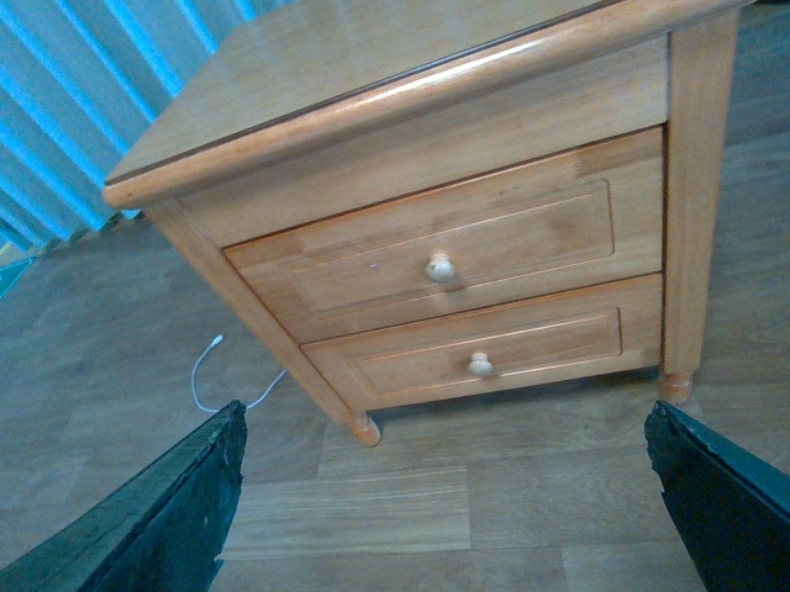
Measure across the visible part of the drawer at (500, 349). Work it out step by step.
Actual span ~ 37.1 cm
Edge pixels: (332, 384), (659, 318)
Apparent span = sqrt((659 - 332)**2 + (384 - 318)**2) = 334 px
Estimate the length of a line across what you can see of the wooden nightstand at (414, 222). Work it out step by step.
Actual span ~ 47.1 cm
Edge pixels: (154, 222), (714, 222)
Apparent span = 714 - 154 = 560 px
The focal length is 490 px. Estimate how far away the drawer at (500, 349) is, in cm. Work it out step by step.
Distance = focal length * actual span / apparent span = 490 * 37.1 / 334 = 54.4 cm
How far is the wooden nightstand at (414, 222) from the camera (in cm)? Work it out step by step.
Distance = focal length * actual span / apparent span = 490 * 47.1 / 560 = 41.2 cm
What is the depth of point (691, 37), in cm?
29.6
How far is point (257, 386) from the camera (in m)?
0.914
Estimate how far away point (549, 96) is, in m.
0.328
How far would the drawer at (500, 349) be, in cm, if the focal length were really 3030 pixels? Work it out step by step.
Distance = focal length * actual span / apparent span = 3030 * 37.1 / 334 = 336.6 cm
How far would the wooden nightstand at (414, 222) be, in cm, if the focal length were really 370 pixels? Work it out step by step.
Distance = focal length * actual span / apparent span = 370 * 47.1 / 560 = 31.1 cm
